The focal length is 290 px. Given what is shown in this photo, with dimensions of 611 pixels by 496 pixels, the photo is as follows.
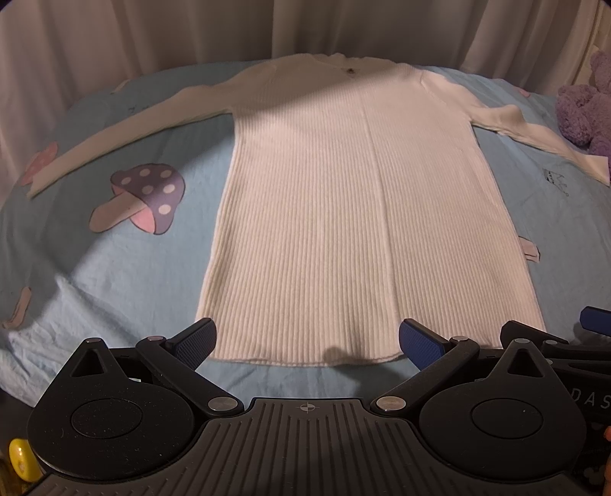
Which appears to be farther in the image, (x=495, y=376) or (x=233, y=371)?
(x=233, y=371)

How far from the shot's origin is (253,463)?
0.043 metres

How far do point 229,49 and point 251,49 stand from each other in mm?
52

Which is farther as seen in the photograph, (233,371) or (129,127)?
(129,127)

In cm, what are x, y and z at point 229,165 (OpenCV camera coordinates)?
(-10.0, -11.1, 35.0)

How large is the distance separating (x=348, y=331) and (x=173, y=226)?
0.724 ft

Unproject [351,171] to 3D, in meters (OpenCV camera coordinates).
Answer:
(0.054, -0.097, 0.337)

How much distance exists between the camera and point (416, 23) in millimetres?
500

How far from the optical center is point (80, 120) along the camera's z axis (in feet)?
1.451

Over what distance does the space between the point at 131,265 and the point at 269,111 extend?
0.959 ft

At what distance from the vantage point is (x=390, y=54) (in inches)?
23.22

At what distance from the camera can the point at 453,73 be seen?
1.682ft

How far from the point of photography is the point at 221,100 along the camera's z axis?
0.418m

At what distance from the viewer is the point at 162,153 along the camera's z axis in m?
0.367

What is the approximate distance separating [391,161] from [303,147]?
4.57 inches

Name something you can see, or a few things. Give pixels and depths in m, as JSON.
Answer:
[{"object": "blue bed sheet", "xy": [133, 267], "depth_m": 0.275}, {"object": "white ribbed long-sleeved sweater", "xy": [343, 213], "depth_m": 0.306}]

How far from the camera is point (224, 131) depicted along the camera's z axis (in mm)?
383

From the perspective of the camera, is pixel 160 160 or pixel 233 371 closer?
pixel 233 371
